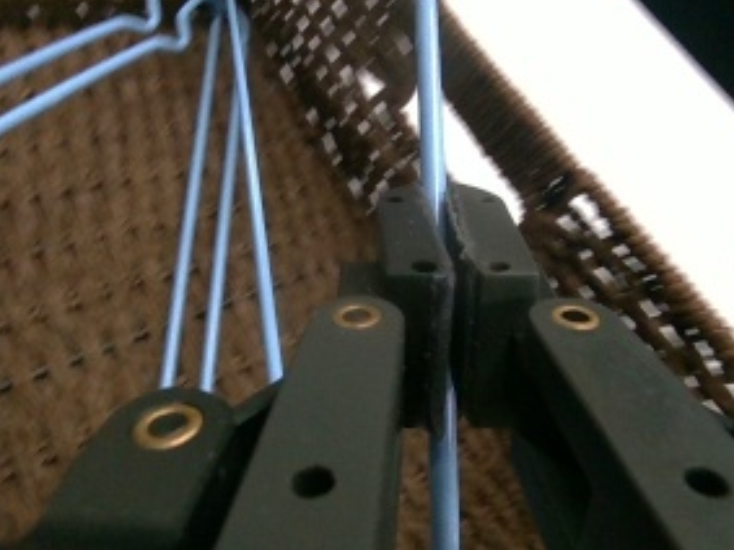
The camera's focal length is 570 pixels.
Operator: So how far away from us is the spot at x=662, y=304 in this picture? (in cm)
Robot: 18.6 centimeters, roughly.
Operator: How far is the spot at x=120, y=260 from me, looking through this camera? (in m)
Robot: I'd estimate 0.231 meters.
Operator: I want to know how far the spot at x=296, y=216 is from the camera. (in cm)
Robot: Roughly 27.8 centimeters from the viewpoint.
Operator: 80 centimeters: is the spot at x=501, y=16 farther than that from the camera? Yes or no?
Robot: No
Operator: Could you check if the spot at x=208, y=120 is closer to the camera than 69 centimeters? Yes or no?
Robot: Yes
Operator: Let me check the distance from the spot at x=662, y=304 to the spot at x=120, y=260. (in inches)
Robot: I'd say 8.1 inches.
